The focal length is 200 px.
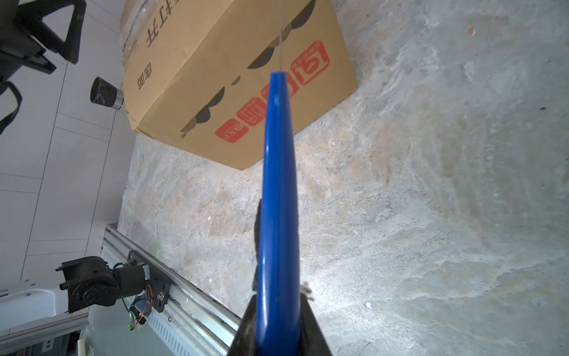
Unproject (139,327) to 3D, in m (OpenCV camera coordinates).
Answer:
(-0.324, 0.304, 0.480)

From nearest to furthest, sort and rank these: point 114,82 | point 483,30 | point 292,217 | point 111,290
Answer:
1. point 292,217
2. point 483,30
3. point 111,290
4. point 114,82

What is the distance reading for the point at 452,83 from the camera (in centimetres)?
21.8

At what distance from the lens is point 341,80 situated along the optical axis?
0.806 ft

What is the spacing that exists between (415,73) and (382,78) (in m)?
0.036

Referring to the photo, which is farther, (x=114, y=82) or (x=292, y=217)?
(x=114, y=82)

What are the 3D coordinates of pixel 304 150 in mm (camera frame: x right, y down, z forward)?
(47, -59, 305)

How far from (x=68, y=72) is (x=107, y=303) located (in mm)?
589

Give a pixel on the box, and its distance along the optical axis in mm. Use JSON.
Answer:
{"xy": [230, 77], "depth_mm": 194}

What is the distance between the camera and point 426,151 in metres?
0.223

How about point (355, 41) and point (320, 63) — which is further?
point (355, 41)

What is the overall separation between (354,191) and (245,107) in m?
0.168

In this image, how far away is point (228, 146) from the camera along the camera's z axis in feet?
0.930

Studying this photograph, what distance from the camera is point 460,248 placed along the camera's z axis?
19.8 centimetres

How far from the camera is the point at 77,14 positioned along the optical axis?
0.867 ft

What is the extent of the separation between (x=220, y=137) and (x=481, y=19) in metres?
0.312

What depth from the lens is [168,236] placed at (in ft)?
1.555

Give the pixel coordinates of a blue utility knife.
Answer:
[279,184]

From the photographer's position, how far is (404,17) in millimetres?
252
